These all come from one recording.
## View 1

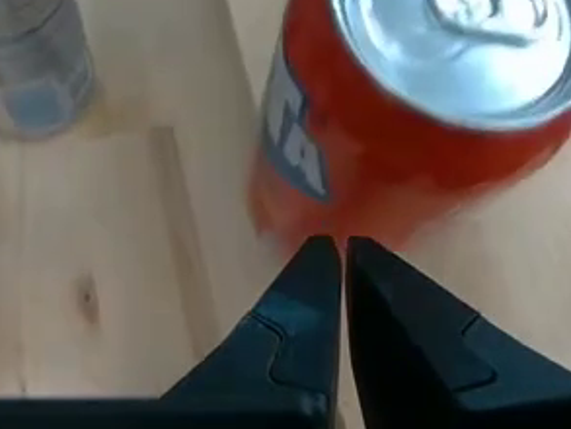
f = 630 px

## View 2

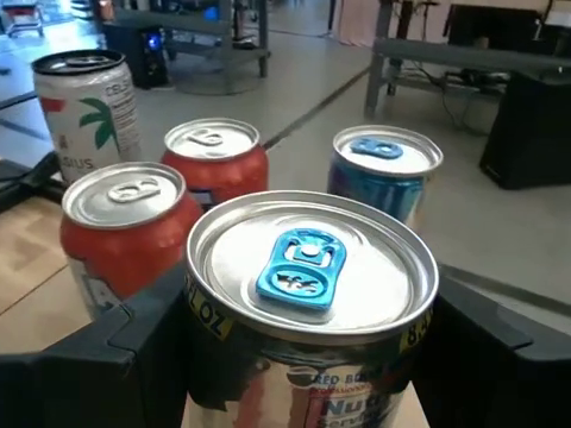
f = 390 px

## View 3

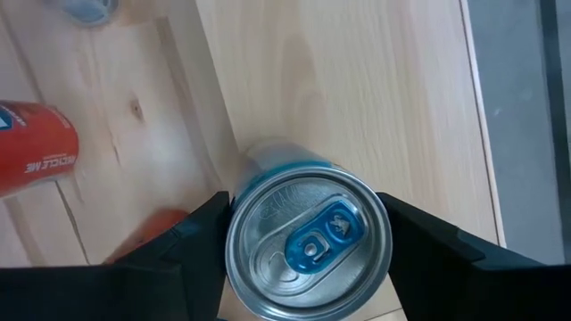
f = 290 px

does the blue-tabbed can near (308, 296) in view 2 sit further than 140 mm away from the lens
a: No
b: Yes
a
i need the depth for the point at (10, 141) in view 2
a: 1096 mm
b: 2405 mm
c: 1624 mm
b
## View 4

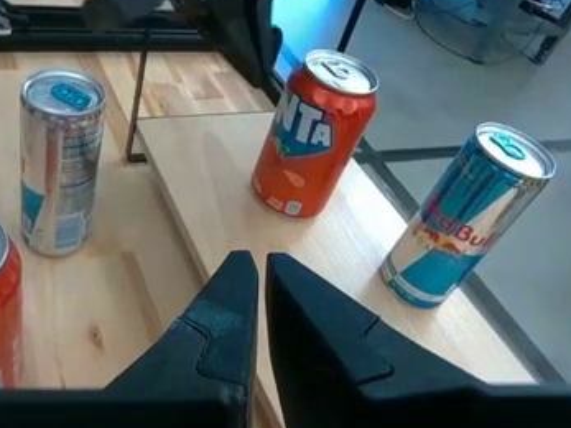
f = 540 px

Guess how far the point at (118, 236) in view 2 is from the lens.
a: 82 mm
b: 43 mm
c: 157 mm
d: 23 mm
c
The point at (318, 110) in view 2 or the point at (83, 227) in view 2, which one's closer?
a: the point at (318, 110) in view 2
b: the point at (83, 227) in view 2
b
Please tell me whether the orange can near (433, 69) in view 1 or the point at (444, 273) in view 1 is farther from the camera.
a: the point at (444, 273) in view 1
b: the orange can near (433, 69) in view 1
a
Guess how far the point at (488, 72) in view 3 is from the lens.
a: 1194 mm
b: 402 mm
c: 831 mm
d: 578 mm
a
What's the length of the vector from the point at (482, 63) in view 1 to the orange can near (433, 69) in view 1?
10 mm
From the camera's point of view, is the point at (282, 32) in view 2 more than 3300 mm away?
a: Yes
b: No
a
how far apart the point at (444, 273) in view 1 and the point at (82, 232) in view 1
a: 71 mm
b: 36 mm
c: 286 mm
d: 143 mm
d
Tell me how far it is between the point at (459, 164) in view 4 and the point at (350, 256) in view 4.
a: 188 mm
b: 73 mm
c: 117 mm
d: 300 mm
c
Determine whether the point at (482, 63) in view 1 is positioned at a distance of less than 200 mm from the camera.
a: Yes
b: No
a
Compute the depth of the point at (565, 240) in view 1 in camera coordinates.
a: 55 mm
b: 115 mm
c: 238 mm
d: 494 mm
c
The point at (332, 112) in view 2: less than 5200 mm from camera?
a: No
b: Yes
b
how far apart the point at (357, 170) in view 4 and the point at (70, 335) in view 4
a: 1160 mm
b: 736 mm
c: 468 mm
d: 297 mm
d
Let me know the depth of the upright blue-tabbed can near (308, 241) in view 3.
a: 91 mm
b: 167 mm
a
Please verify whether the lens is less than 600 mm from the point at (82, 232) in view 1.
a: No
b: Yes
b
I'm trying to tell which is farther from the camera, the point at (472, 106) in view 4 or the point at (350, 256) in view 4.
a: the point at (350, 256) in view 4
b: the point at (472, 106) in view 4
b
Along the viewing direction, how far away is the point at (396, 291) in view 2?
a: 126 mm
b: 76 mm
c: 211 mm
b
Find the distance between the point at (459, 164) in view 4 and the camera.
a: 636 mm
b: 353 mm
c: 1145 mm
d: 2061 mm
b
